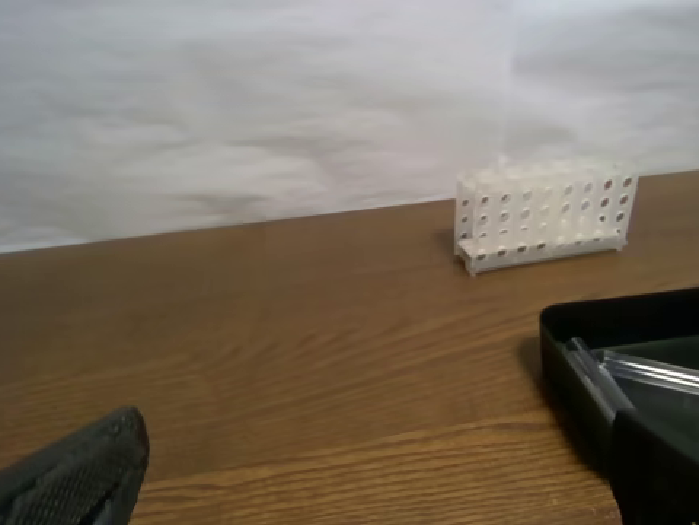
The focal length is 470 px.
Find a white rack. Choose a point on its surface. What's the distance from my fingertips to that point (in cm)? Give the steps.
Where the fingertips would meet: at (373, 438), depth: about 9.6 cm
White rack: at (546, 210), depth: about 47.1 cm
Ahead = object depth - fingertip depth = 47.1 - 9.6 = 37.5 cm
Right of the fingertips: about 17.4 cm
Down from the fingertips: about -8.9 cm
Distance = sqrt(ahead^2 + right^2 + down^2) = sqrt(37.5^2 + 17.4^2 + (-8.9)^2) = 42.3 cm
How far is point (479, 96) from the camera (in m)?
0.594
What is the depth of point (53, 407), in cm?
35.3
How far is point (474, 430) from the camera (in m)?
0.313
